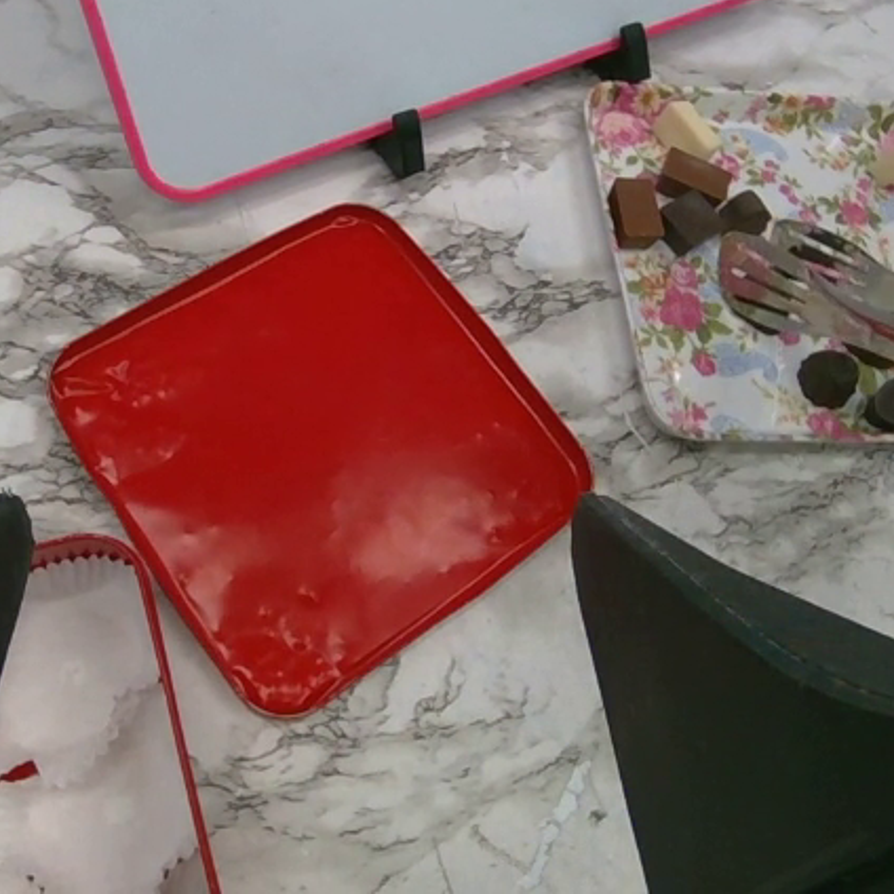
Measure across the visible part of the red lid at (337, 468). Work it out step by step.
True size ≈ 18.6 cm
Edges: (202, 274), (441, 617)
Size in pixels = √((441 - 202)² + (617 - 274)²) = 418 px
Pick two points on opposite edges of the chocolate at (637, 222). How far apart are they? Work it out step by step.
True size ≈ 3.6 cm
Edges: (628, 181), (643, 247)
Size in pixels = √((643 - 628)² + (247 - 181)²) = 68 px
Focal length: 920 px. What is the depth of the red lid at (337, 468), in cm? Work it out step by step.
Distance from the camera = focal length · true size / size in pixels = 920 · 18.6 / 418 = 40.9 cm
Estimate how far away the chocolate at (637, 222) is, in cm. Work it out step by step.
Distance from the camera = focal length · true size / size in pixels = 920 · 3.6 / 68 = 48.7 cm
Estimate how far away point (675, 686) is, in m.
0.105
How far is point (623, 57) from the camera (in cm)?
49.9
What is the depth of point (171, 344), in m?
0.408
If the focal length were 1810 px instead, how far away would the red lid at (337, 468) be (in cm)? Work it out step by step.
Distance from the camera = focal length · true size / size in pixels = 1810 · 18.6 / 418 = 80.5 cm
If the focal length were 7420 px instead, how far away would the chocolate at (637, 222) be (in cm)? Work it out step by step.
Distance from the camera = focal length · true size / size in pixels = 7420 · 3.6 / 68 = 392.8 cm
